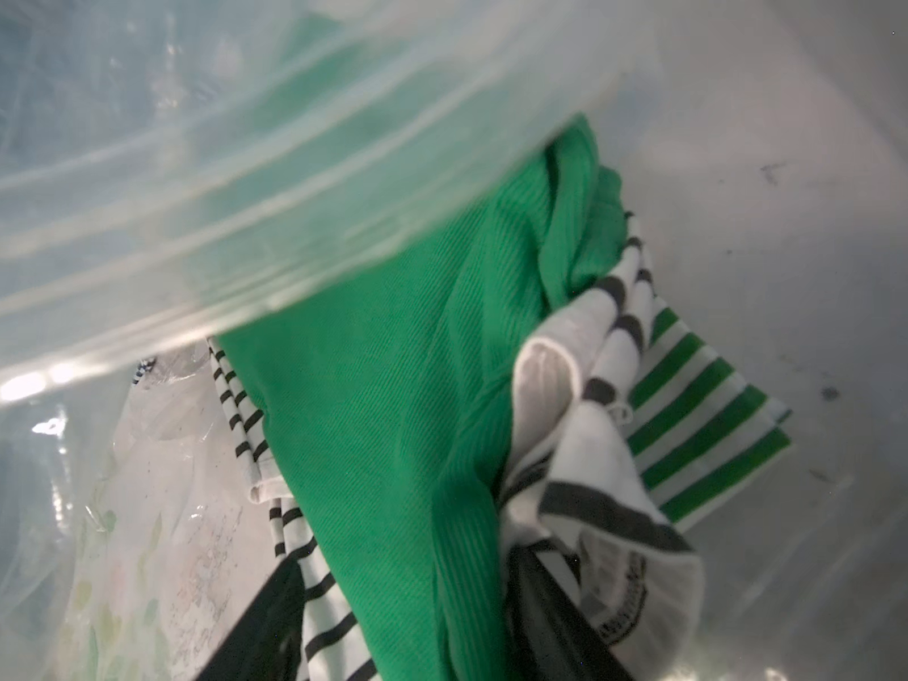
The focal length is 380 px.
Distance between end-effector fingertips and the bright green ribbed garment at (374, 372)? (in cm) Just the number.
7.0
